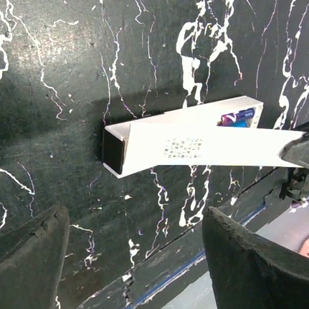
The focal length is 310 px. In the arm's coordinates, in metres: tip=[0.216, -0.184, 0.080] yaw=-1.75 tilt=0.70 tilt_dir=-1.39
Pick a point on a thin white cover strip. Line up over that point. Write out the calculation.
Thin white cover strip: pixel (199, 147)
Going straight down, the gripper lands at: (67, 152)
Gap right in the picture ~ 0.068 m
Gap up in the picture ~ 0.000 m
Picture right, in the arm's axes = (cos(yaw), sin(yaw)) = (cos(-1.75), sin(-1.75)) = (-0.178, -0.984)
Picture up, in the arm's axes = (-sin(yaw), cos(yaw)) = (0.984, -0.178)
Move = gap right * picture right + gap up * picture up = 0.068 * (-0.178, -0.984) + 0.000 * (0.984, -0.178) = (-0.012, -0.067) m
Target = tip + move = (0.216, -0.184) + (-0.012, -0.067) = (0.204, -0.251) m
Distance to move = sqrt((-0.012)**2 + (-0.067)**2) = 0.068 m
Lined up before moving (within 0.02 m)? 0.068 >= 0.02, so no
